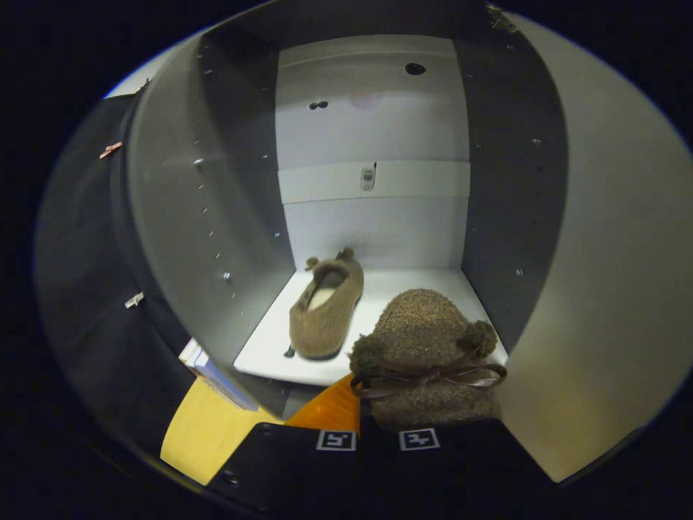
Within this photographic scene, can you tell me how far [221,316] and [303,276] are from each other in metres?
0.222

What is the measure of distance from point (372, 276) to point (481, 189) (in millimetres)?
250

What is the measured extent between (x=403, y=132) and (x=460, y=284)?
31.5 centimetres

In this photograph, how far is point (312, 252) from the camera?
483 mm

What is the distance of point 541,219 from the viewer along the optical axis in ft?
0.509

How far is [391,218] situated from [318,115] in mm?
263

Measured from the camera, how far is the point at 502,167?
217 mm

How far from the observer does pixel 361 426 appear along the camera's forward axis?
74 millimetres

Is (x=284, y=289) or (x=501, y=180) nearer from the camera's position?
(x=501, y=180)

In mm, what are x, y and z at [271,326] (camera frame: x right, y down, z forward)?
(-112, 107, 319)

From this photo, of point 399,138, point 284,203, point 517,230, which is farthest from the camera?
point 284,203

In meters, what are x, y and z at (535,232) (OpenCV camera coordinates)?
(0.172, -0.032, 0.167)

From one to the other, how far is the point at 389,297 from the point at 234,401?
48.3 centimetres

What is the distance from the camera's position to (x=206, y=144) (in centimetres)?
22.6

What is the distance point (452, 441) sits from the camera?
51 millimetres

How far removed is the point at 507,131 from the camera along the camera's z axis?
0.184m

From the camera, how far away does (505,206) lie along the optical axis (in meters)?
0.227

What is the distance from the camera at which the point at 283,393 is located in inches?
14.64

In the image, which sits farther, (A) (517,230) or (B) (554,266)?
(A) (517,230)

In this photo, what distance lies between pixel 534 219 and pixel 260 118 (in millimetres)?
434

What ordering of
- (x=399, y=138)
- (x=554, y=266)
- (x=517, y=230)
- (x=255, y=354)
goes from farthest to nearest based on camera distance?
(x=399, y=138) > (x=255, y=354) > (x=517, y=230) > (x=554, y=266)

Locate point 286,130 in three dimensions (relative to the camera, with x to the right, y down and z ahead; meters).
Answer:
(-0.120, -0.275, 0.371)

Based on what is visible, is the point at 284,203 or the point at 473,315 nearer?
the point at 473,315
